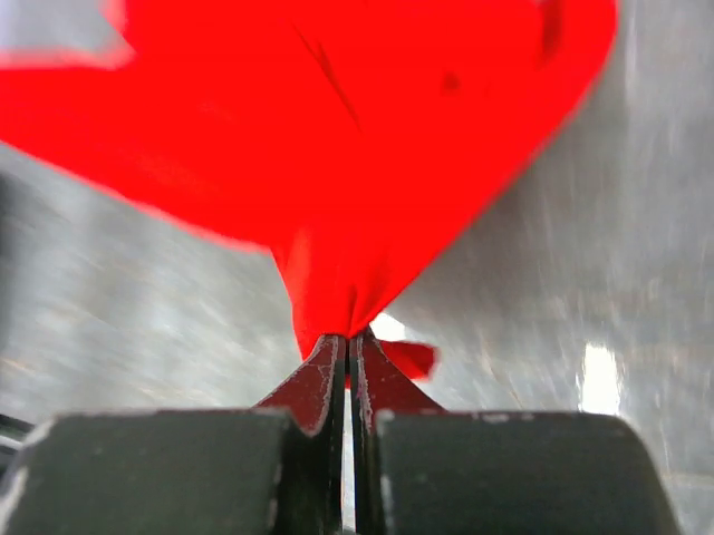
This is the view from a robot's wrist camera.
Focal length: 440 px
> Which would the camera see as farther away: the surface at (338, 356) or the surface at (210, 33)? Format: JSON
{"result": "surface at (210, 33)"}
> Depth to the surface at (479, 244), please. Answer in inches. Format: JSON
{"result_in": 12.0}
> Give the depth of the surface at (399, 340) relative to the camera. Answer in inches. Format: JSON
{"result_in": 12.6}
